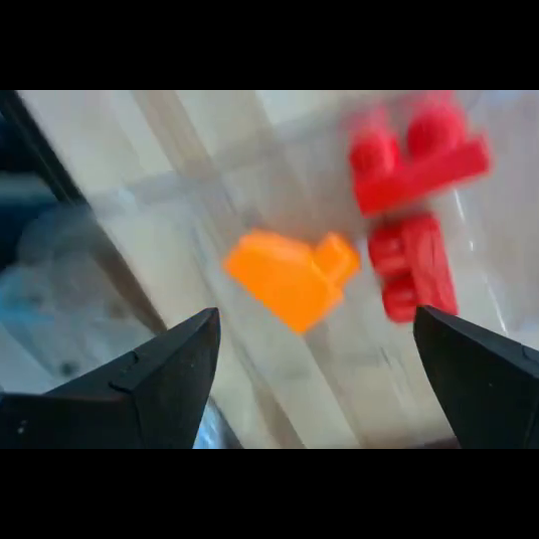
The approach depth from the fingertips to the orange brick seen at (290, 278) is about 7.6 cm.
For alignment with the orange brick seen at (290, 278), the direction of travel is left.
